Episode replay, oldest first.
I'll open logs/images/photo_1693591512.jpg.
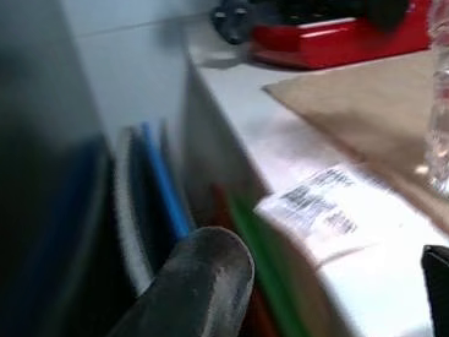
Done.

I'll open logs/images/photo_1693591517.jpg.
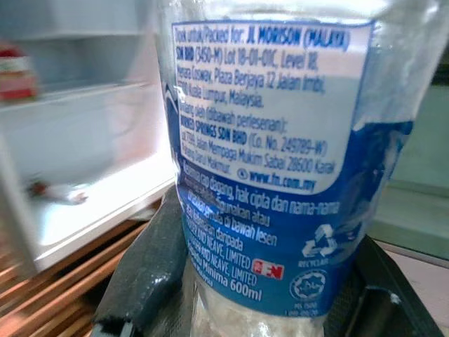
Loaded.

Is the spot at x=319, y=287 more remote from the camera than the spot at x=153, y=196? No.
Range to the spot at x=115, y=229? 495 mm.
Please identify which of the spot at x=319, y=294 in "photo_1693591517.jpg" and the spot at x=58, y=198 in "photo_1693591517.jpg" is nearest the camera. The spot at x=319, y=294 in "photo_1693591517.jpg".
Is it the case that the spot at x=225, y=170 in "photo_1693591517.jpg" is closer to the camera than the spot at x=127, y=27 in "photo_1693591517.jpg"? Yes.
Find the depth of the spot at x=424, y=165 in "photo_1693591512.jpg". 267 mm.
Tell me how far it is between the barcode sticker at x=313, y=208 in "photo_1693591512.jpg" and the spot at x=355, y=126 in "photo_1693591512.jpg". 121 mm.
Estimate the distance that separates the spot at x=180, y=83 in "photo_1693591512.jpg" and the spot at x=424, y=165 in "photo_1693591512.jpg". 476 mm.
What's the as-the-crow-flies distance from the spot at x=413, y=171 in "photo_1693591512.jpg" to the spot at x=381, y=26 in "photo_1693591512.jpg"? 251 mm.
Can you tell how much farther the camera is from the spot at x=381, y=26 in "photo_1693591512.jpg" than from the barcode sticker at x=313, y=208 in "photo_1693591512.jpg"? 227 mm.
